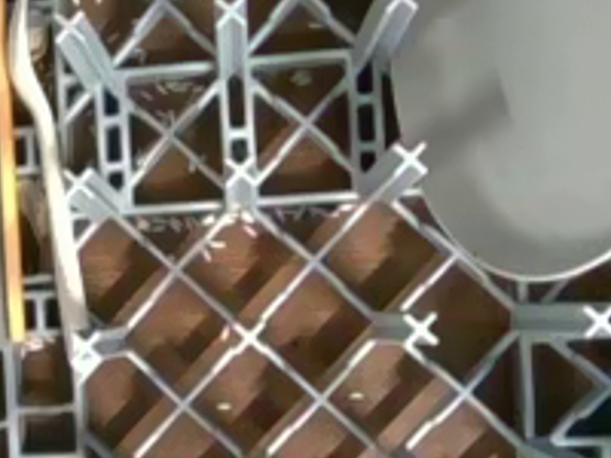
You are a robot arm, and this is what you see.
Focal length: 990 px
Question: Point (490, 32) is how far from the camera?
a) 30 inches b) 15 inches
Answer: b) 15 inches

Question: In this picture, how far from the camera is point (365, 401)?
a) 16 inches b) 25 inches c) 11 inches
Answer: a) 16 inches

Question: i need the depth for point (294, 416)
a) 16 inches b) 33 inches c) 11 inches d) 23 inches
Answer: a) 16 inches

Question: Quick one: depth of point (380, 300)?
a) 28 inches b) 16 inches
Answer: b) 16 inches

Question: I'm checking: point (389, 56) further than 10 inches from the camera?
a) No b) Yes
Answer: b) Yes

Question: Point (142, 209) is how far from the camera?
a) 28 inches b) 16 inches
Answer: b) 16 inches

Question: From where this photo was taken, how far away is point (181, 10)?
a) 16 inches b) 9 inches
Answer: a) 16 inches

